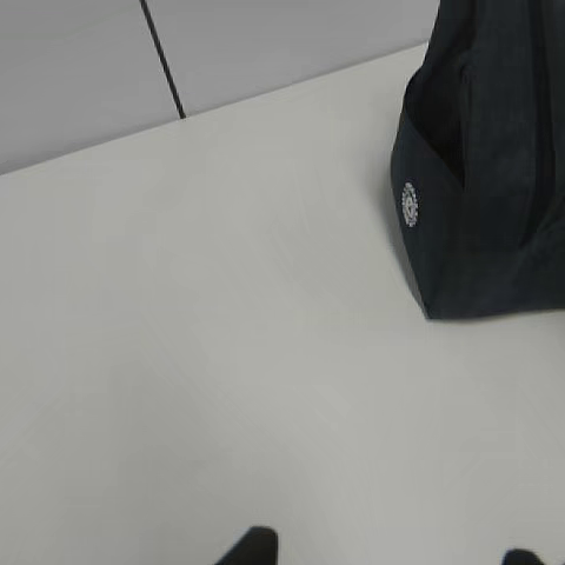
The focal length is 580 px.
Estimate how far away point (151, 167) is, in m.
0.578
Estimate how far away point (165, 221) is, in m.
0.524
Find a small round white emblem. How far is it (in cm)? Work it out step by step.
Pixel: (407, 194)
Edges: (409, 183), (409, 227)
Size in the image = 227 − 183 = 44 px
Physical size ≈ 3.4 cm
Depth = focal length × physical size / size in the image = 580 × 3.4 / 44 = 44.8 cm
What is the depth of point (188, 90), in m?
0.613
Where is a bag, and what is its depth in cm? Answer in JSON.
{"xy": [518, 97], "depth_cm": 33.5}
